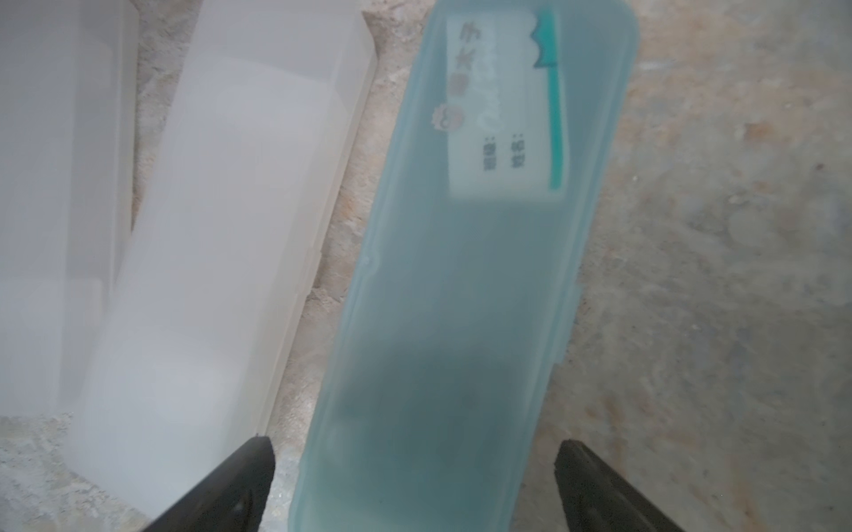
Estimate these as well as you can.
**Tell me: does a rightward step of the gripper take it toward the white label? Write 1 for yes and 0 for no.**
1

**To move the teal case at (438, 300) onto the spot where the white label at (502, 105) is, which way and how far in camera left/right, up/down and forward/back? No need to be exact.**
0.02 m to the right, then 0.07 m up, then 0.00 m forward

